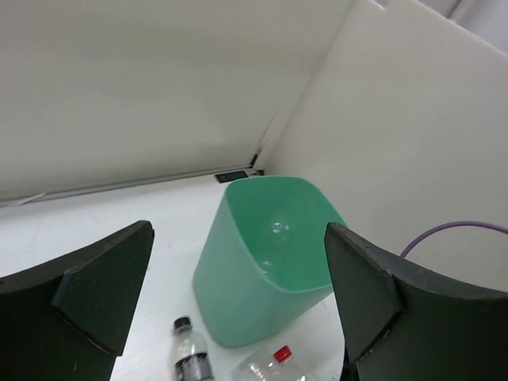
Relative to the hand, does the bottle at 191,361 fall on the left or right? left
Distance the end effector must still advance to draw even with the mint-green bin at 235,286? 4.0 in
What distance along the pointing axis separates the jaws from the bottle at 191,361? 0.8 in
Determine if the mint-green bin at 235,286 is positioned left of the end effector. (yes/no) yes
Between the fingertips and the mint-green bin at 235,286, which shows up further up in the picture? the fingertips
